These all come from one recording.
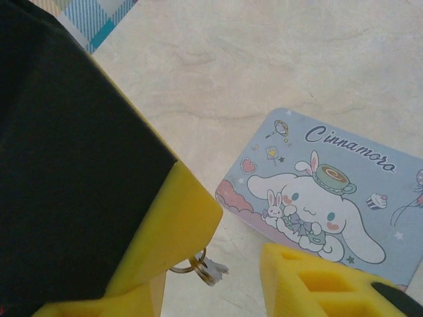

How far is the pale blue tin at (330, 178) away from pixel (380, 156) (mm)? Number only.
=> 47
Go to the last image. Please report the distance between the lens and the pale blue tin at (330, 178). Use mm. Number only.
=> 239
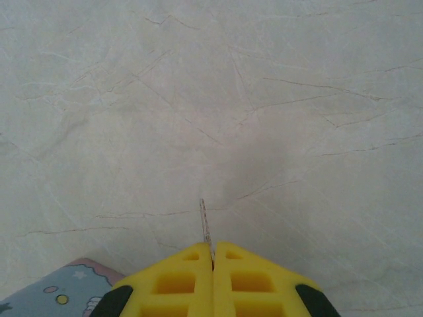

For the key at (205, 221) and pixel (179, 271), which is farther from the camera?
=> key at (205, 221)
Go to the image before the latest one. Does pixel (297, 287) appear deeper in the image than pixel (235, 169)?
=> No.
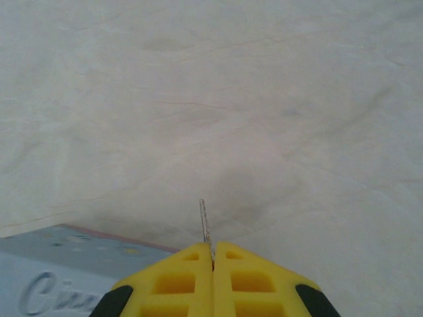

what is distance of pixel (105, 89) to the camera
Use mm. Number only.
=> 215
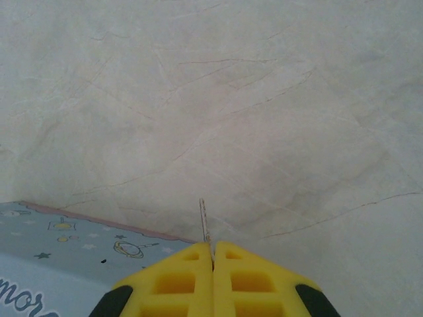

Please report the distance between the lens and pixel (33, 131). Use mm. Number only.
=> 199
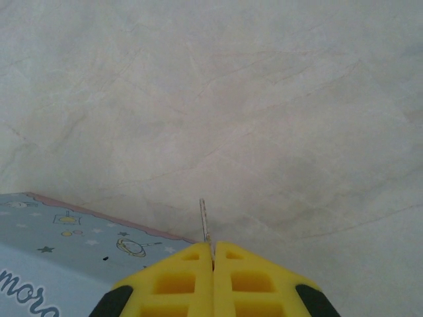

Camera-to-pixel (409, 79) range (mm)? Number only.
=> 131
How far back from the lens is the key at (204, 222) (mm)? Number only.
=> 155
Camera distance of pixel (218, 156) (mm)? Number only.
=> 159
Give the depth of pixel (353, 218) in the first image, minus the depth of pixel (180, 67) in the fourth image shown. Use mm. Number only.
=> 52
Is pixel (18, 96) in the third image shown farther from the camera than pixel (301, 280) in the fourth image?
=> Yes.
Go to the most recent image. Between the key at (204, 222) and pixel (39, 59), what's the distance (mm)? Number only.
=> 184
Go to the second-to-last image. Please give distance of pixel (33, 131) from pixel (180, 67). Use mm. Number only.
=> 127
